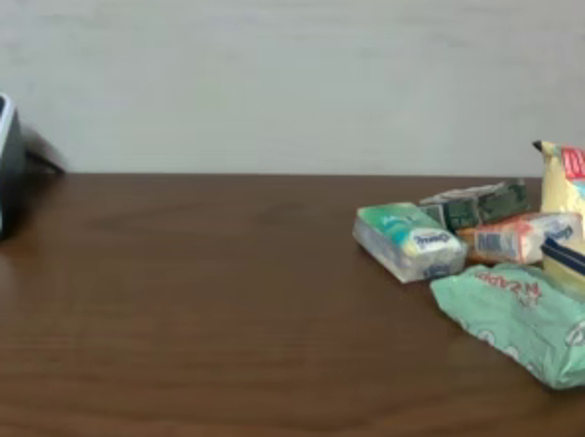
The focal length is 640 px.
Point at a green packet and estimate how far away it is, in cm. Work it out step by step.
Pixel: (540, 323)
Edges: (522, 363), (568, 292)
Apparent span = sqrt((568 - 522)^2 + (363 - 292)^2) = 85 px
Actual span ≈ 4.7 cm
Depth = focal length * actual span / apparent span = 640 * 4.7 / 85 = 35.4 cm
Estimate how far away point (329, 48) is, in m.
0.558
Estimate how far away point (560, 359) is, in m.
0.341
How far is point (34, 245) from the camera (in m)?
0.505
